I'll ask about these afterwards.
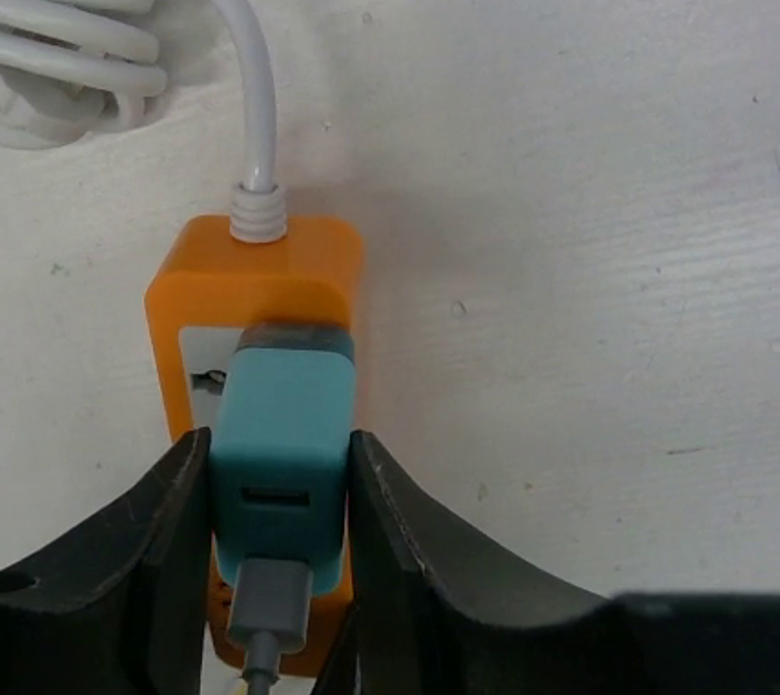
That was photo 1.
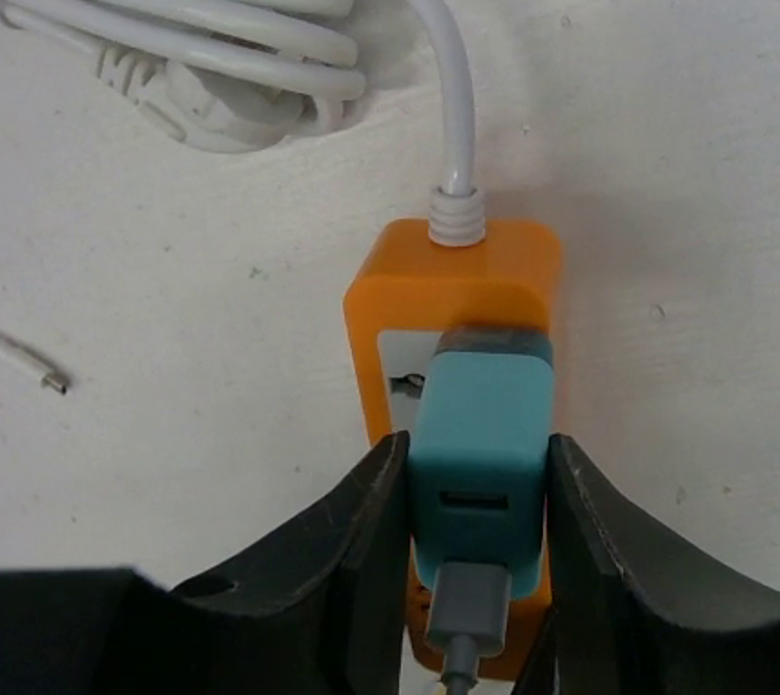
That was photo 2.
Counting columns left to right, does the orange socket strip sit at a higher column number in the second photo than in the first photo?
yes
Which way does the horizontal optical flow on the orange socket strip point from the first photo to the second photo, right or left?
right
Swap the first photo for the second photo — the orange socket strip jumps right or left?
right
